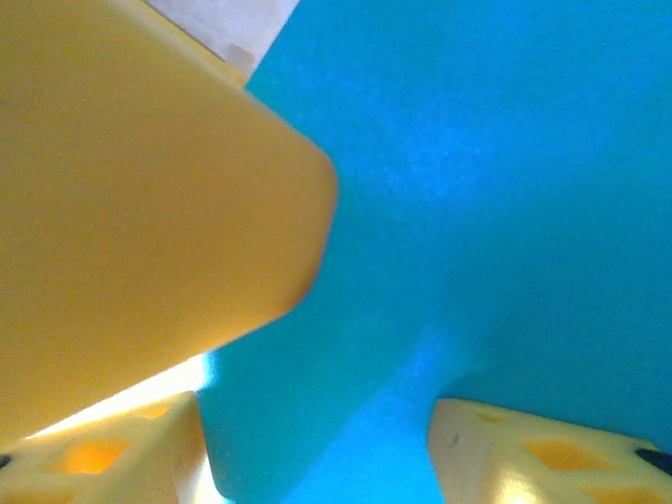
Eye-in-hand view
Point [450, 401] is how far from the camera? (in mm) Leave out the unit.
78

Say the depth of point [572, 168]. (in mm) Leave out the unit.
65

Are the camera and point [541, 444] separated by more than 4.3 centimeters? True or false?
true

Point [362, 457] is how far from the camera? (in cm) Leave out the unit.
8.8

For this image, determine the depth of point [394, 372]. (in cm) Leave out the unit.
8.1

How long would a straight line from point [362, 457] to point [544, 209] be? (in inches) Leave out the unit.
2.4

